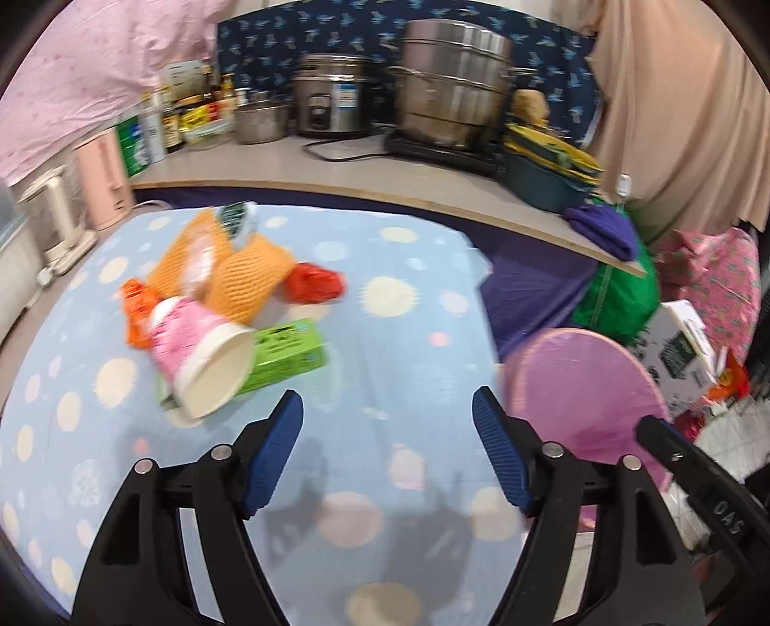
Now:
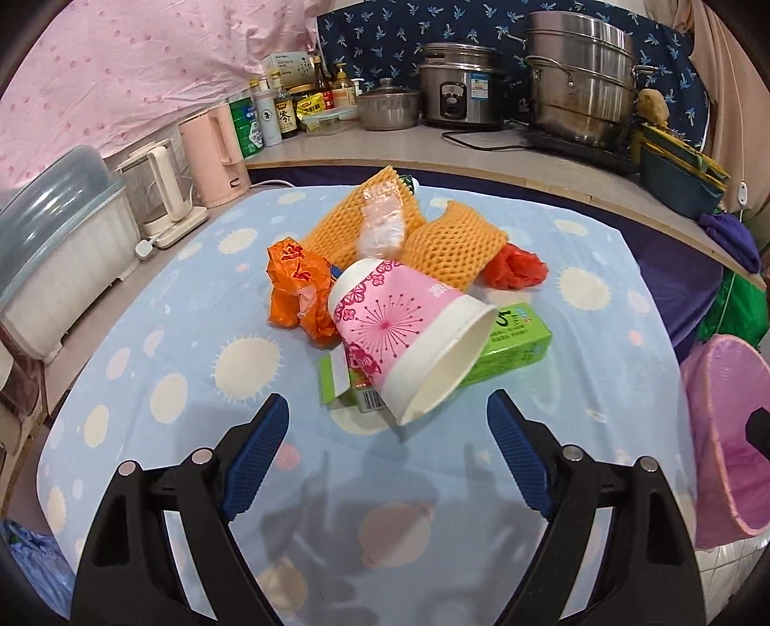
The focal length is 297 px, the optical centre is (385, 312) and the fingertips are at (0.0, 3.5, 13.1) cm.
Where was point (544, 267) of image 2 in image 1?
[337, 282]
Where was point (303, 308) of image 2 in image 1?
[142, 335]
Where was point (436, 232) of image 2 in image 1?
[232, 265]
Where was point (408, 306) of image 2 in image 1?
[189, 334]
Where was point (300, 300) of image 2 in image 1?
[139, 329]
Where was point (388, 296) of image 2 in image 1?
[180, 326]
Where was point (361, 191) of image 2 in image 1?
[188, 230]
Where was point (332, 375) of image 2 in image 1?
[162, 384]
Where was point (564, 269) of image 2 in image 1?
[373, 279]
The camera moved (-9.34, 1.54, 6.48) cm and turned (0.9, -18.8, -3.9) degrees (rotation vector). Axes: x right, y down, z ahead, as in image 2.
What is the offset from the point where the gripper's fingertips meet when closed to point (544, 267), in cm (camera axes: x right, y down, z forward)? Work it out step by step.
Same point in image 1: (337, 282)
Lens distortion: too large to triangulate
Estimated depth ≈ 25.5 cm
Right of the camera ≈ 15.3 cm
Down from the camera ≈ -4.3 cm
From the fingertips = (right, down, depth) − fingertips = (15.3, -4.3, 25.5) − (0.0, 3.5, 13.1) = (15.3, -7.8, 12.4) cm
Between the fingers? no
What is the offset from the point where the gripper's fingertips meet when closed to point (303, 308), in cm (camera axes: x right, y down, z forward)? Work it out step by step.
Same point in image 1: (142, 335)
Lens distortion: too large to triangulate
Estimated depth ≈ 21.4 cm
Right of the camera ≈ -6.1 cm
Down from the camera ≈ -0.3 cm
From the fingertips = (right, down, depth) − fingertips = (-6.1, -0.3, 21.4) − (0.0, 3.5, 13.1) = (-6.1, -3.8, 8.3) cm
Between the fingers? no
